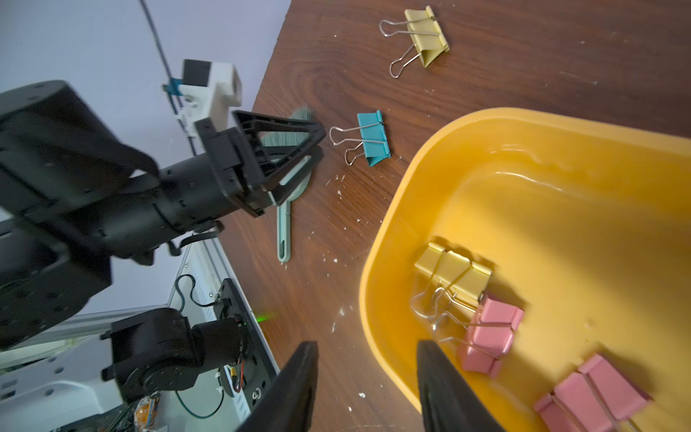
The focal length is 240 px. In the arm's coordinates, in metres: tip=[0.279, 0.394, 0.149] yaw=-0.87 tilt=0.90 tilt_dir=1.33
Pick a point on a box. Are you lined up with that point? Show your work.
Box: pixel (389, 239)
Going straight down, the gripper lands at: (451, 316)
Error right in the picture: about -0.024 m
Error up in the picture: about 0.053 m
Picture right, in the arm's axes = (cos(yaw), sin(yaw)) = (cos(-0.87), sin(-0.87)) = (0.645, -0.764)
Picture up, in the arm's axes = (-sin(yaw), cos(yaw)) = (0.764, 0.645)
Move = error right * picture right + error up * picture up = -0.024 * (0.645, -0.764) + 0.053 * (0.764, 0.645) = (0.025, 0.053) m
New position = tip + move = (0.279, 0.394) + (0.025, 0.053) = (0.304, 0.447) m
Distance to move = sqrt(0.025^2 + 0.053^2) = 0.059 m
Lined up (within 0.02 m)? 0.059 >= 0.02, so no
